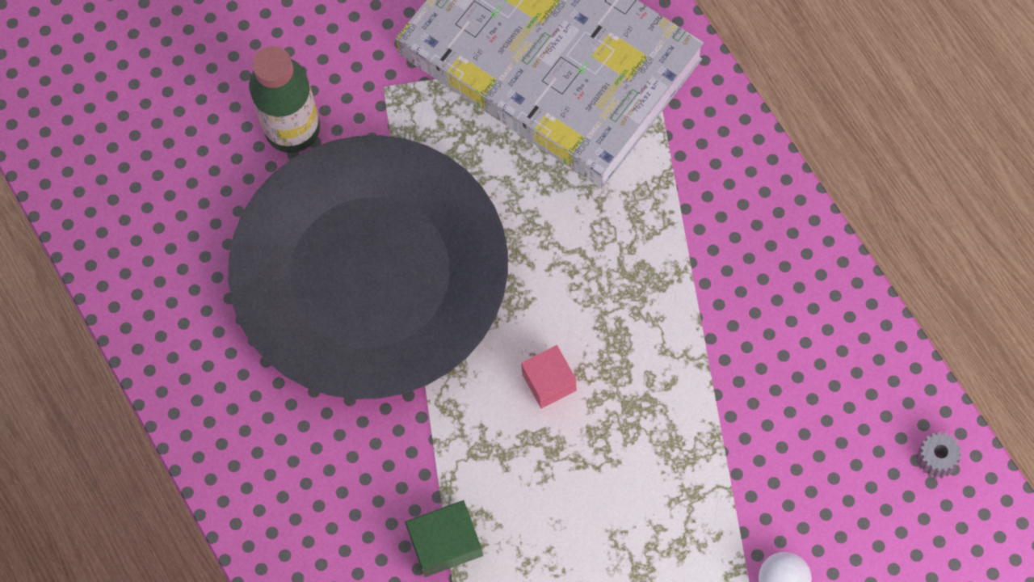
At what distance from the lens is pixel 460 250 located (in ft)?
5.991

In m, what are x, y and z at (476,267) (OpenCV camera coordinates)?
(-0.033, -0.019, 1.816)

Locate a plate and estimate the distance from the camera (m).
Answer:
[367,267], 1.828 m

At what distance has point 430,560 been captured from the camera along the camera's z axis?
1720 mm

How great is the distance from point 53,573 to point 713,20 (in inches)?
38.97

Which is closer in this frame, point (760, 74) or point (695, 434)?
point (695, 434)

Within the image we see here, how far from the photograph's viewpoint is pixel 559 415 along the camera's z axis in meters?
1.786

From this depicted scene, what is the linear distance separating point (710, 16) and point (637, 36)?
83.0 centimetres

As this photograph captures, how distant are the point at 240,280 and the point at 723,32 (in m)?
1.013

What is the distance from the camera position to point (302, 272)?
182.8cm

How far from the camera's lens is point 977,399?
2.503m

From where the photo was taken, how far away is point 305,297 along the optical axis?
182.1 cm

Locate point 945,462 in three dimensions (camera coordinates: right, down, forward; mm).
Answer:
(330, 132, 1740)

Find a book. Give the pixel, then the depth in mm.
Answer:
(557, 69), 1850 mm

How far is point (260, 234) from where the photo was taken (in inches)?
72.02

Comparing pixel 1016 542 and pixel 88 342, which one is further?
pixel 88 342

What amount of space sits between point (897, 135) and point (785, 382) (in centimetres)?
88.9

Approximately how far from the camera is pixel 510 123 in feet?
6.098
